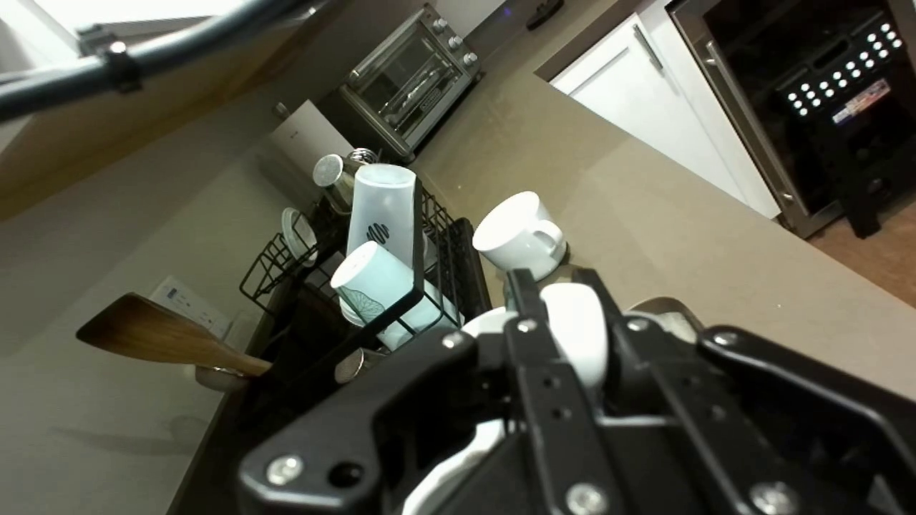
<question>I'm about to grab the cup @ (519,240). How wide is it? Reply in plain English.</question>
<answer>The real-world width of the cup @ (519,240) is close to 0.082 m.</answer>
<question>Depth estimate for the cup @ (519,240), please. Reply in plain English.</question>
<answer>From the lens, the cup @ (519,240) is about 0.550 m away.</answer>
